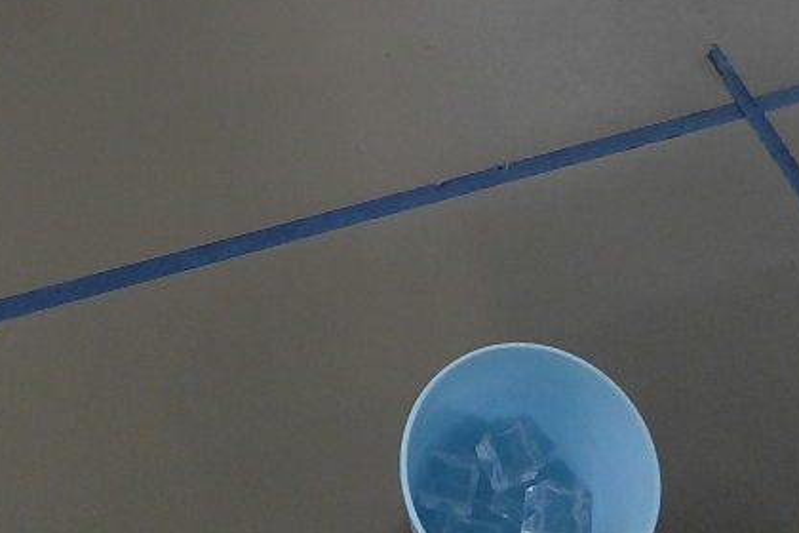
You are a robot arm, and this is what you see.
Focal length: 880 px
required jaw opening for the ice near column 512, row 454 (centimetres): 2.5
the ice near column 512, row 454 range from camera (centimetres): 31.4
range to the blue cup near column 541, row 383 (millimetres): 294
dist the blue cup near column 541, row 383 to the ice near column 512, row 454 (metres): 0.036
